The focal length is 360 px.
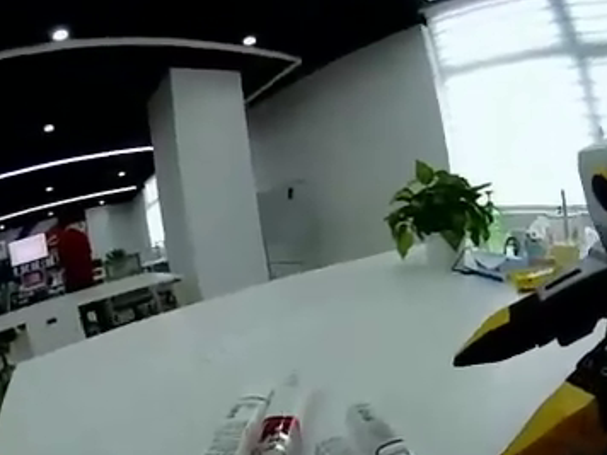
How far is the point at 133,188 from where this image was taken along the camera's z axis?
5751 millimetres

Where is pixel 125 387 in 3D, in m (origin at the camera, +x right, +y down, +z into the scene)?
(-0.320, 0.264, 0.533)

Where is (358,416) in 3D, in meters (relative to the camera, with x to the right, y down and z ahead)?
(0.055, 0.184, 0.316)

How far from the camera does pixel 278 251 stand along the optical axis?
13.146 ft

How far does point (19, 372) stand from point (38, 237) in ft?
14.736

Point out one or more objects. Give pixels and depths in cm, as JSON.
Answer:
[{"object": "white table", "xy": [266, 324], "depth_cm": 81.6}, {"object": "potted plant", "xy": [442, 208], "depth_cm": 114.4}, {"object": "red cap", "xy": [280, 433], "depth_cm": 30.1}, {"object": "flat white tube", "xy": [227, 449], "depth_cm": 29.9}]

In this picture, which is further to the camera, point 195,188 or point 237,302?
point 195,188

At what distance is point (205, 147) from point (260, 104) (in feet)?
4.981

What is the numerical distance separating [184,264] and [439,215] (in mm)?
2355

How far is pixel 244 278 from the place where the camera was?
3.096 metres

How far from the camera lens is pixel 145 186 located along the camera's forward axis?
559.9 cm

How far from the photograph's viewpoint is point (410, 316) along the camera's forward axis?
708 mm

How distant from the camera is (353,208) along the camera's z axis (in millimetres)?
3321

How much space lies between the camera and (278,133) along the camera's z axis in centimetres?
398.7

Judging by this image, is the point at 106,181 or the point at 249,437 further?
the point at 106,181

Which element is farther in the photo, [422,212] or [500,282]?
[422,212]

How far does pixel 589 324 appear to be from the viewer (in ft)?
0.548

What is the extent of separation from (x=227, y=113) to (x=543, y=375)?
10.376 ft
